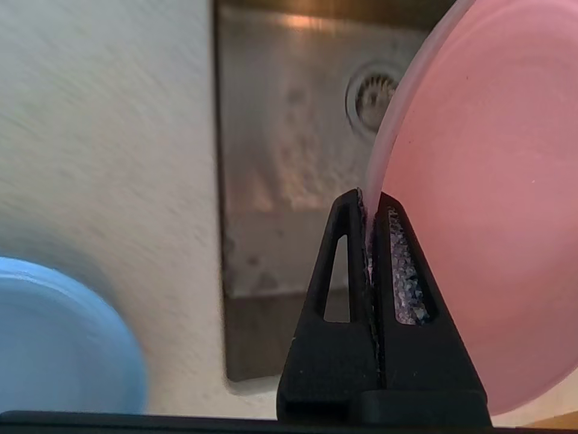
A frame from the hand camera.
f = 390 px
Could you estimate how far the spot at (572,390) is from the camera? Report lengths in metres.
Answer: 0.427
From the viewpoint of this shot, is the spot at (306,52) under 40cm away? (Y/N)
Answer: N
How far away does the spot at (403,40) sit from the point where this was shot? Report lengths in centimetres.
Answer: 54.8
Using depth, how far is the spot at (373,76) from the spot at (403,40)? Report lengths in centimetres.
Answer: 7.0
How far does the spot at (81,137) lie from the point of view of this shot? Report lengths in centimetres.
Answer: 28.0
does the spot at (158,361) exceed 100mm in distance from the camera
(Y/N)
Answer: Y
